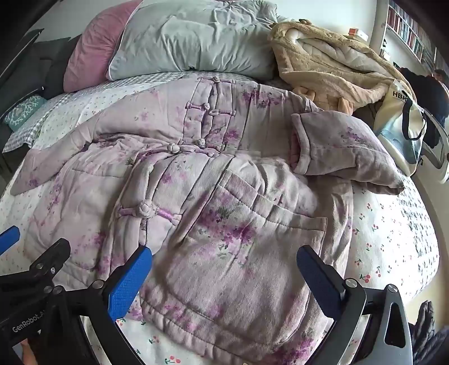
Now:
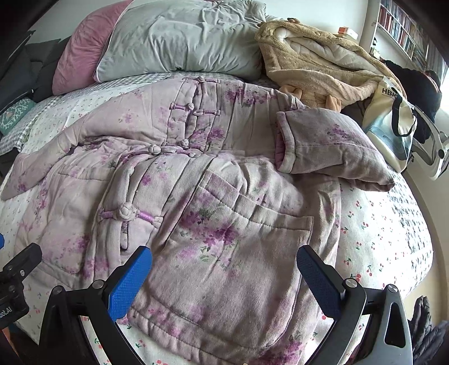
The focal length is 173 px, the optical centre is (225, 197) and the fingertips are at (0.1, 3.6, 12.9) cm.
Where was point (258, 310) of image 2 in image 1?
[273, 307]
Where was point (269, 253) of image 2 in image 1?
[284, 252]
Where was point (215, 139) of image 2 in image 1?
[231, 140]
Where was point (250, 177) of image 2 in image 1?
[267, 177]
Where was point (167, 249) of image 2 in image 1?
[185, 246]
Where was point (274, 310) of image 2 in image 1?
[289, 307]
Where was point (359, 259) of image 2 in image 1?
[368, 260]
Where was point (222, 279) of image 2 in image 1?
[239, 276]
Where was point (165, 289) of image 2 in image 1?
[182, 285]
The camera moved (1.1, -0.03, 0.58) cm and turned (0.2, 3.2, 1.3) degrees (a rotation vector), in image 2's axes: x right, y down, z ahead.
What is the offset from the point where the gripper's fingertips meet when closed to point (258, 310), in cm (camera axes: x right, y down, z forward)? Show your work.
In image 1: (273, 307)
Lens distortion: too large to triangulate
Depth ≈ 14.4 cm
Right of the camera ≈ 3.3 cm
Down from the camera ≈ 11.3 cm
From the fingertips = (right, down, depth) - fingertips = (3.3, 11.3, 14.4) - (0.1, 3.6, 12.9) = (3.2, 7.7, 1.5) cm
Would the fingertips close on that exact spot? no
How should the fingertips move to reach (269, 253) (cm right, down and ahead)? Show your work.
In image 1: (284, 252)
Lens distortion: small
Corrected for the turn = (284, 252) rotated by (-0.2, -3.2, -1.3) degrees = (275, 250)
Disparity in x = 275 - 269 = 6 px, too small to triangulate
Depth ≈ 18.8 cm
Right of the camera ≈ 5.1 cm
Down from the camera ≈ 6.5 cm
From the fingertips = (right, down, depth) - fingertips = (5.1, 6.5, 18.8) - (0.1, 3.6, 12.9) = (5.0, 2.9, 5.9) cm
Would the fingertips close on that exact spot? no
